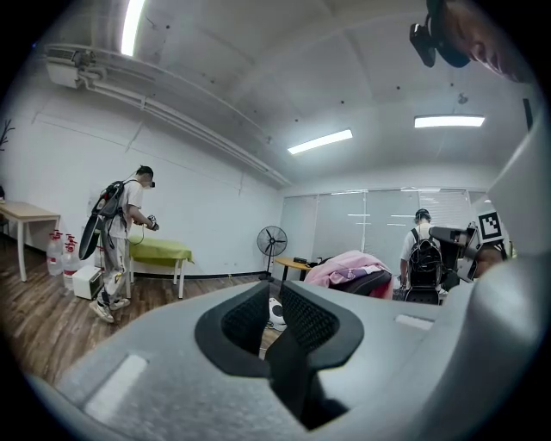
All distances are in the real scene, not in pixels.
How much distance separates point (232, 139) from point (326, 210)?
9.478 feet

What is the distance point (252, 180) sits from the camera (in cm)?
351.3

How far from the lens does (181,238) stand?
222.6 centimetres

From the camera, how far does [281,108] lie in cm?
237.1

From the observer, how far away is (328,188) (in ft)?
10.361

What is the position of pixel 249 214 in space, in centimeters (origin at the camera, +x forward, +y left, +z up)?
(340.4, 68.7, 10.0)

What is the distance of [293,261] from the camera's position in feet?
8.419

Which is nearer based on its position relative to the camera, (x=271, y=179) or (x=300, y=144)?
(x=300, y=144)

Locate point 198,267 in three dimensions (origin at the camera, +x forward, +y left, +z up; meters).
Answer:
(2.464, 1.652, -1.056)

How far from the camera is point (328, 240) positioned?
2.839 meters

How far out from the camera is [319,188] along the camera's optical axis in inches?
131.12

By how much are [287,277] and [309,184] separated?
104.74 inches

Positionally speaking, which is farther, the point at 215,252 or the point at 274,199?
the point at 274,199

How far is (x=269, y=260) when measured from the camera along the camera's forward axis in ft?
11.646

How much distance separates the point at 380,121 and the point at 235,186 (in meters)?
3.685

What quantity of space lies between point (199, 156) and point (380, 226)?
159.86 inches

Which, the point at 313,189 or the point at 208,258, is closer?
the point at 208,258

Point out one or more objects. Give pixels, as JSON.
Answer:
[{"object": "garment", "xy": [344, 263]}]
